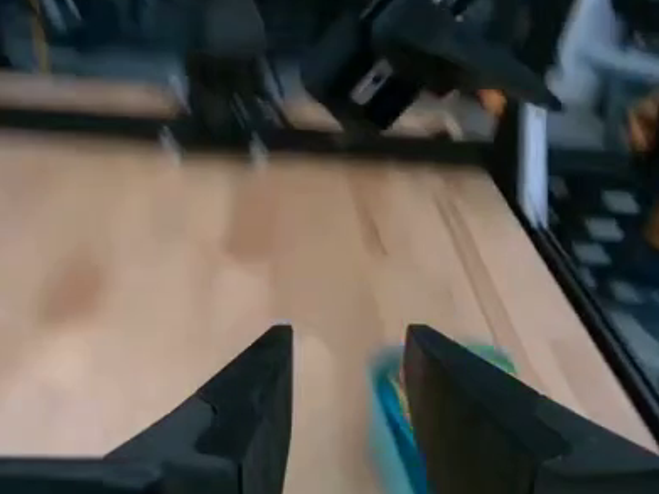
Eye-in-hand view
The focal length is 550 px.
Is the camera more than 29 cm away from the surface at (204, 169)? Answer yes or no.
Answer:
Yes.
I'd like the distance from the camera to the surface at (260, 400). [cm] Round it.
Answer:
7 cm from the camera.
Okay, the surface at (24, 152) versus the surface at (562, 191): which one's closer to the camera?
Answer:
The closer one is the surface at (24, 152).
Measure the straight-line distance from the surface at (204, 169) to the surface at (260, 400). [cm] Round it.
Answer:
roughly 61 cm
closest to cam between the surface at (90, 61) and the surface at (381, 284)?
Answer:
The surface at (381, 284) is closest.
